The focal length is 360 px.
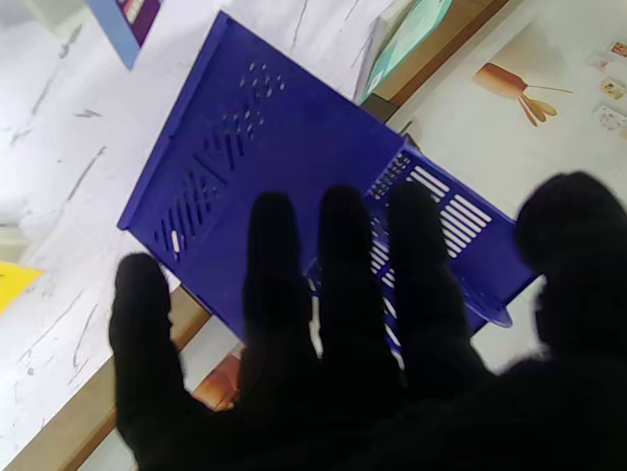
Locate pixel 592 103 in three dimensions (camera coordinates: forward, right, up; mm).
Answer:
(595, 456, 217)

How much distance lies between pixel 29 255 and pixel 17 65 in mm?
123

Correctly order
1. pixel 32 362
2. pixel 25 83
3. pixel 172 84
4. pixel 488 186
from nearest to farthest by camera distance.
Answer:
pixel 25 83, pixel 172 84, pixel 32 362, pixel 488 186

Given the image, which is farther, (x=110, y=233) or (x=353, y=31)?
(x=353, y=31)

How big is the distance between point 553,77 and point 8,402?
85.0cm

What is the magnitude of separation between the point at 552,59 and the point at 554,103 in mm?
79

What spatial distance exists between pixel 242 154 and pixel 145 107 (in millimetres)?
64

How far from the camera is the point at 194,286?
236 mm

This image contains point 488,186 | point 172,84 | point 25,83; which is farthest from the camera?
point 488,186

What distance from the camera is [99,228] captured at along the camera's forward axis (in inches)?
9.83

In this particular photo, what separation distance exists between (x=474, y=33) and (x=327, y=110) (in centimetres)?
58.8

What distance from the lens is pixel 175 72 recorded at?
20.9cm

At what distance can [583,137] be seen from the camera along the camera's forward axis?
1.928ft

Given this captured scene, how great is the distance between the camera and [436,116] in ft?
2.004

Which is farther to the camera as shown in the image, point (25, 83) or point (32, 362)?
point (32, 362)

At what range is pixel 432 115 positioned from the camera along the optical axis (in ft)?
2.007

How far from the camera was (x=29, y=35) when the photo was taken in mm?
132

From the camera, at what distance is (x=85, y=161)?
0.198 metres

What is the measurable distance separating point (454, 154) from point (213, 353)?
51.1 cm

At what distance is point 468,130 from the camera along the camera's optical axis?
603mm

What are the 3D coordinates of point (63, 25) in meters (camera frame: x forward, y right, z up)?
(0.139, -0.102, 0.086)

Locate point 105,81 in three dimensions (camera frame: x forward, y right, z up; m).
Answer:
(0.173, -0.104, 0.077)
